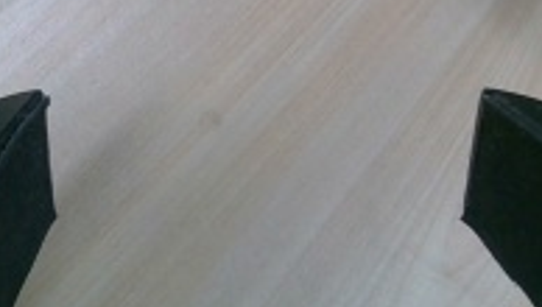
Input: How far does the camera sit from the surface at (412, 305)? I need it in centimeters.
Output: approx. 18.3 centimeters
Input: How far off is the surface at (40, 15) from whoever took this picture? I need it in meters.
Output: approx. 0.149 meters
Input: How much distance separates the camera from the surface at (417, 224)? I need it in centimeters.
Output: approx. 18.7 centimeters
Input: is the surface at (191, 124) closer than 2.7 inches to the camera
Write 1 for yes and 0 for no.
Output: 0
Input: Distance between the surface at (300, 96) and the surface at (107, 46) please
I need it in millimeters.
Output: approx. 57 millimeters
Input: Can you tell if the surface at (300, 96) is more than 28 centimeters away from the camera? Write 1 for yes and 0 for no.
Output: 0
